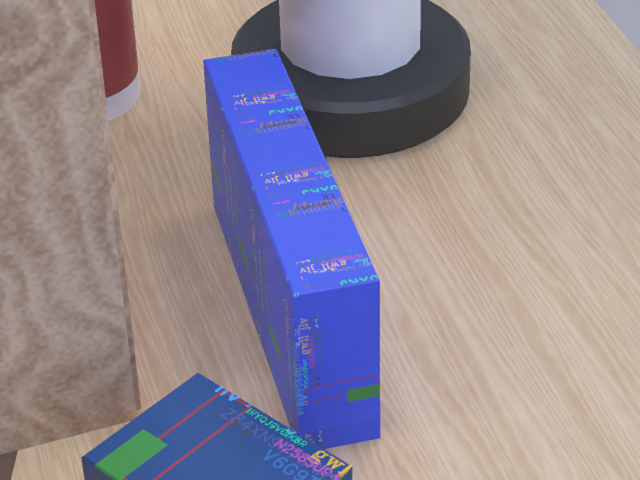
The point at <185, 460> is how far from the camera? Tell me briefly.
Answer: 0.722 meters.
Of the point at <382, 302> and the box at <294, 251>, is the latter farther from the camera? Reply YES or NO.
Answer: NO
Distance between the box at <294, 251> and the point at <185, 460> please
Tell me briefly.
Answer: 0.097 meters or so.
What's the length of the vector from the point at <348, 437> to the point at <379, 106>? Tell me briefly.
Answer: 0.220 meters or so.
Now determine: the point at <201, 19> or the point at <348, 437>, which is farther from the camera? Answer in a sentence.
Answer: The point at <201, 19> lies farther out.
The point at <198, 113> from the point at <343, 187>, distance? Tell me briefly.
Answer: Around 0.107 meters, point to point.
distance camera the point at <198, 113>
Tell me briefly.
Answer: 0.979 meters, roughly.
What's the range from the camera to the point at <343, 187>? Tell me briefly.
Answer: About 0.921 meters.
